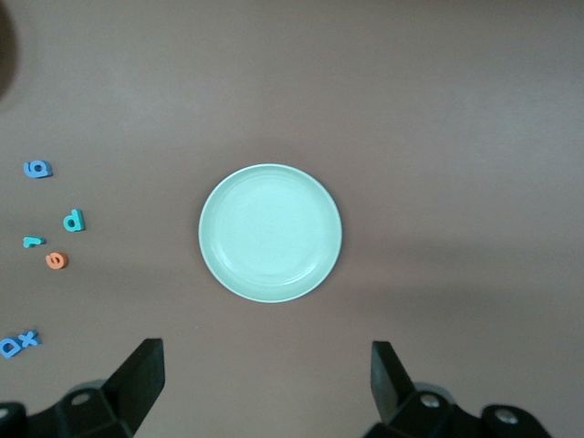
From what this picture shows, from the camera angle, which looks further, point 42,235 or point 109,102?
point 42,235

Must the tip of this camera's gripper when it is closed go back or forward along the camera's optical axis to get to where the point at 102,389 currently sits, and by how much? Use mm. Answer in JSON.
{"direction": "back", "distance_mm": 50}

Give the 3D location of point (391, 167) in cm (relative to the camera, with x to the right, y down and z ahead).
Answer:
(13.7, -7.5, 50.0)

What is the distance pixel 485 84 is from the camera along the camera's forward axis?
18.86 inches

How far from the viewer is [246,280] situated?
522 mm

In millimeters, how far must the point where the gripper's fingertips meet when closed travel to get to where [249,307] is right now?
388

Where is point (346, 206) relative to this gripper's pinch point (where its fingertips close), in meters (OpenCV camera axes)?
(0.086, -0.080, 0.348)

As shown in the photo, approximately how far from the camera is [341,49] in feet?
1.558

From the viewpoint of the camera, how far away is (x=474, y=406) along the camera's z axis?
1.837 feet

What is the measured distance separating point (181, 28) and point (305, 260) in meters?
0.364

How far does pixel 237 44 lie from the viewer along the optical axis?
1.561 ft

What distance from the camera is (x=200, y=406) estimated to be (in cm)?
57.1

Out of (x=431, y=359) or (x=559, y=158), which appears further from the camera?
(x=431, y=359)

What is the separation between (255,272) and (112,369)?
11.35 inches

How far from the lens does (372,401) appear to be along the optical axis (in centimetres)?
56.3

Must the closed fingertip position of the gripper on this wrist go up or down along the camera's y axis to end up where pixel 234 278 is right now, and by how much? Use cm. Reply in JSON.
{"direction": "down", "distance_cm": 2.6}

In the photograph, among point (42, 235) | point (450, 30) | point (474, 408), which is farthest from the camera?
point (474, 408)

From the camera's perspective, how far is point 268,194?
506 mm

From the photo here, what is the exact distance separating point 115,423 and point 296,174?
1.361 feet

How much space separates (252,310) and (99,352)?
25.8cm

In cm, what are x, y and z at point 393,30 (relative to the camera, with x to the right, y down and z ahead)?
(13.3, -25.5, 47.0)

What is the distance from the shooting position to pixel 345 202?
510 millimetres

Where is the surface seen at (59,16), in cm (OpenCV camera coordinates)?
(-31.8, -27.6, 47.4)

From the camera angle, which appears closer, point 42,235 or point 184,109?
point 184,109

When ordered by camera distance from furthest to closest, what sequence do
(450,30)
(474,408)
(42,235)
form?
(474,408) > (42,235) > (450,30)

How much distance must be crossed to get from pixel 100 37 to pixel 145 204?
0.235 meters

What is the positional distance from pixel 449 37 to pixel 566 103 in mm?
187
